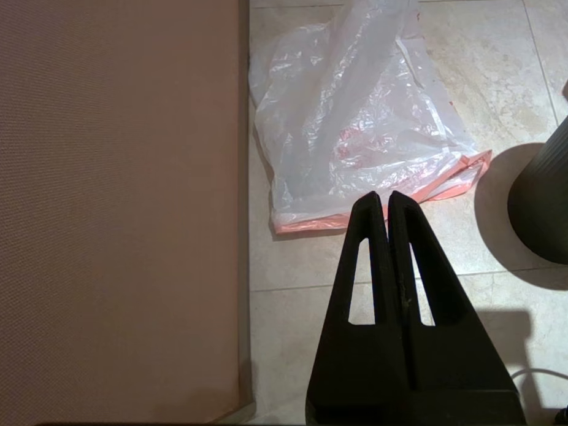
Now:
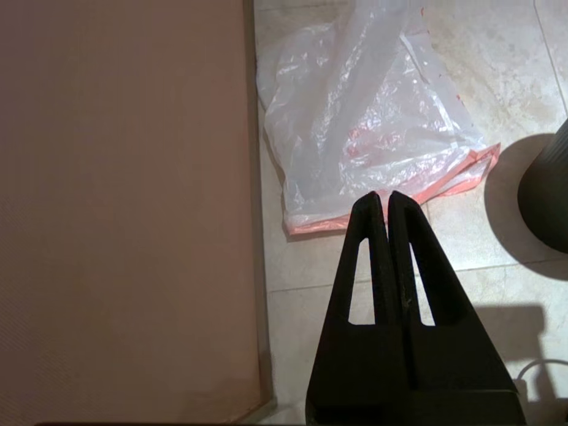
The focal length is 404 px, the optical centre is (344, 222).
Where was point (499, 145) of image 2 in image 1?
[490, 152]
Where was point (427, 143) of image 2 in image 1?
[419, 146]
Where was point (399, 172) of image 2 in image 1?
[390, 175]
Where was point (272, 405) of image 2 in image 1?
[251, 408]
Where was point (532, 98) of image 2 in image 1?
[523, 108]
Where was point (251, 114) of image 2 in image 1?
[242, 109]
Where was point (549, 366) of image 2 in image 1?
[536, 375]
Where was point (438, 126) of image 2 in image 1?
[431, 130]
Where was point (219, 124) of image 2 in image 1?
[208, 115]
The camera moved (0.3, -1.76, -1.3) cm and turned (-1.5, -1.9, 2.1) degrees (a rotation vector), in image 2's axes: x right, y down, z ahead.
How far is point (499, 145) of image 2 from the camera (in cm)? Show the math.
In image 1: (490, 152)
Lens distortion: small
Corrected for the turn = (490, 152) rotated by (1.5, 1.9, -2.1) degrees = (503, 134)
Shift in y = 134 - 145 = -11 px
Pixels from centre = 134 - 222 = -88 px
Depth = (focal length * move down - pixels from centre * move ahead) / shift = (404 * (-1.76) - (-88) * (-1.3)) / (-11) = (-711.04 - 114.4) / (-11) = -825.44 / (-11) = 75.0 cm
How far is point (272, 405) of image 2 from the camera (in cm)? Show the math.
In image 1: (251, 408)
Lens distortion: small
Corrected for the turn = (251, 408) rotated by (1.5, 1.9, -2.1) degrees = (273, 397)
Shift in y = 397 - 405 = -8 px, too small to triangulate
Depth ≈ 63.0 cm
